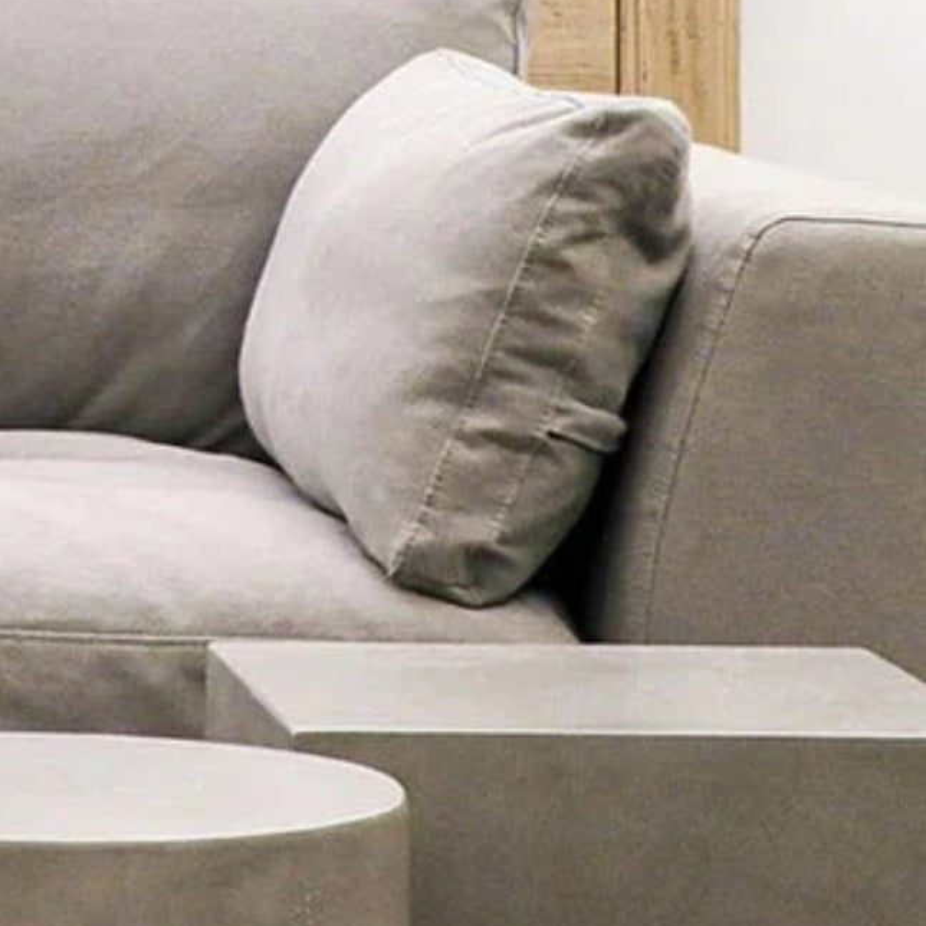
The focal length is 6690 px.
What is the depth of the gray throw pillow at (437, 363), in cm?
406.1
